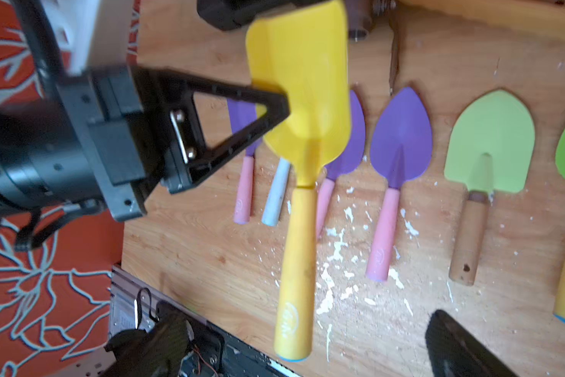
The purple shovel @ (403, 133) is to the right of the end effector, true?
1: No 2: Yes
2: Yes
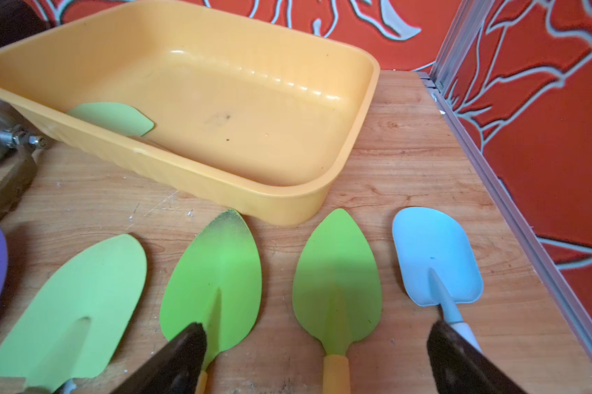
The wooden handle @ (336, 393) is to the right of the end effector, true?
1: Yes 2: No
1: Yes
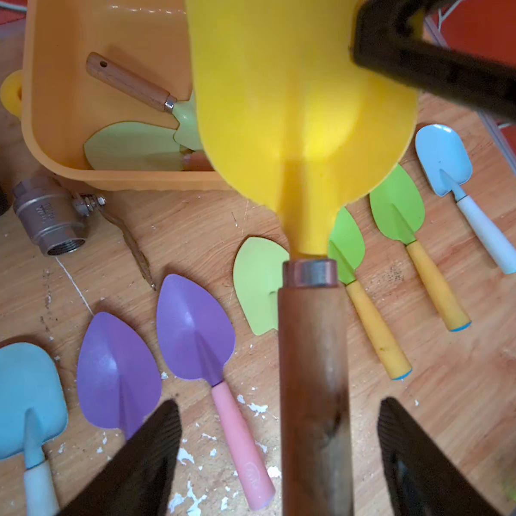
The yellow shovel is to the right of the end effector, true?
1: No 2: Yes
2: Yes
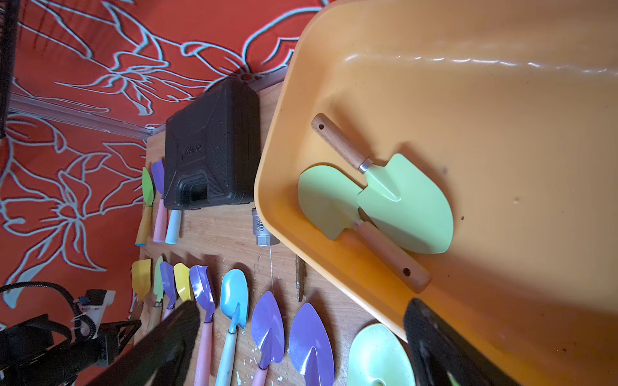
The black tool case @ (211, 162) is to the right of the end effector, true?
1: No 2: Yes
1: No
